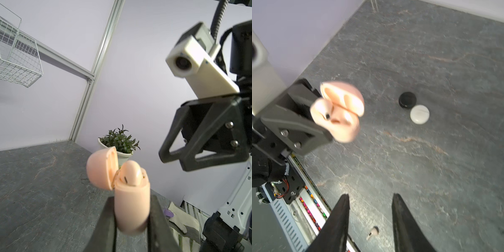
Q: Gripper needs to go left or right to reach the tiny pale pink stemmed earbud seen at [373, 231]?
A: right
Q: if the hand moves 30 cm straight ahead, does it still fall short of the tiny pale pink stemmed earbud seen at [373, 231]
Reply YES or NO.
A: NO
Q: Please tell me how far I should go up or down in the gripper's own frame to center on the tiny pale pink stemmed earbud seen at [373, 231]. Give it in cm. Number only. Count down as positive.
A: 28.3
